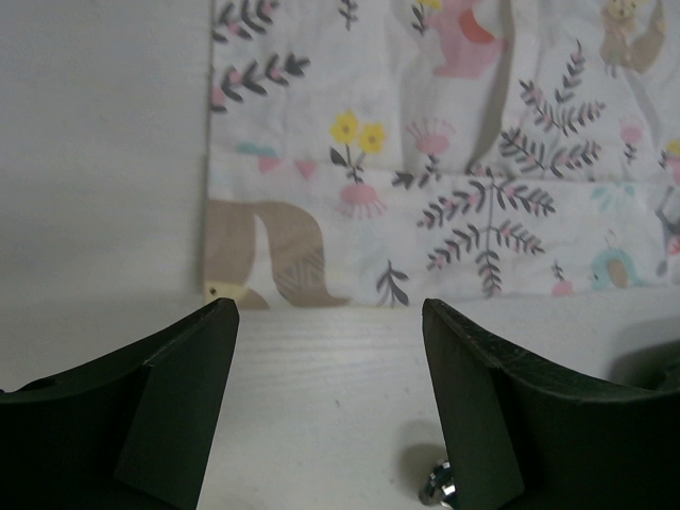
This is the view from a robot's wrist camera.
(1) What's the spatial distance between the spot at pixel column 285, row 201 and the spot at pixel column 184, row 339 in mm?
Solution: 99 millimetres
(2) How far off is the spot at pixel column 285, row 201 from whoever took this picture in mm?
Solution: 190 millimetres
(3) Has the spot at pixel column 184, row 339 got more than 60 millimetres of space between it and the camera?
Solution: yes
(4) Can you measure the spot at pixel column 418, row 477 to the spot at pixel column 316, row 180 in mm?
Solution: 200 millimetres
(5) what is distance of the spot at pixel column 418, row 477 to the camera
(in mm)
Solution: 265 millimetres
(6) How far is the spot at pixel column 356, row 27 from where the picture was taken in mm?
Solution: 182 millimetres
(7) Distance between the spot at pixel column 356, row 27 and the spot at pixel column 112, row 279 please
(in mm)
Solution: 152 millimetres
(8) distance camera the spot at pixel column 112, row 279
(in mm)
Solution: 174 millimetres
